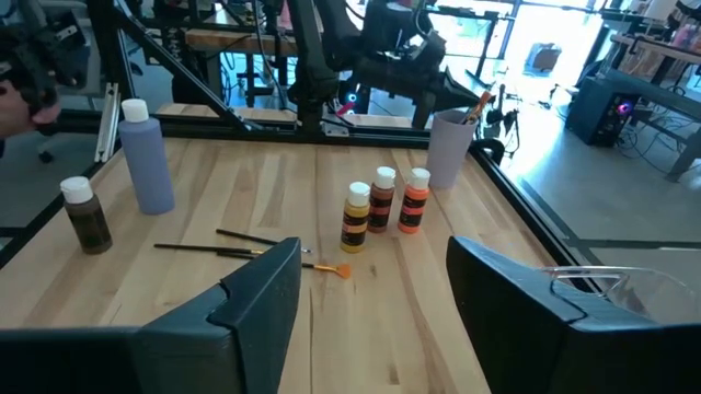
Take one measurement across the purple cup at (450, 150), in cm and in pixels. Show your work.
Real size ≈ 6.5 cm
Edge pixels: (429, 143), (465, 155)
Size in pixels = √((465 - 429)² + (155 - 143)²) = 38 px
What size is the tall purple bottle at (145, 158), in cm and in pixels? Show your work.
Real size ≈ 16.6 cm
Edge pixels: (133, 99), (158, 214)
Size in pixels = √((158 - 133)² + (214 - 99)²) = 118 px
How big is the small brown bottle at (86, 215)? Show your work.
Real size ≈ 10.1 cm
Edge pixels: (71, 178), (101, 252)
Size in pixels = √((101 - 71)² + (252 - 178)²) = 80 px
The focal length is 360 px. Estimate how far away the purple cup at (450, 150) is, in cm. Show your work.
Depth = focal length · real size / size in pixels = 360 · 6.5 / 38 = 61.6 cm
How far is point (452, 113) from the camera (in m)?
0.64
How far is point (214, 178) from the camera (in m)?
0.62
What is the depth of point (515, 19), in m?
4.16
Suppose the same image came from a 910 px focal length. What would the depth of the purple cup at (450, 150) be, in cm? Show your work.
Depth = focal length · real size / size in pixels = 910 · 6.5 / 38 = 155.7 cm
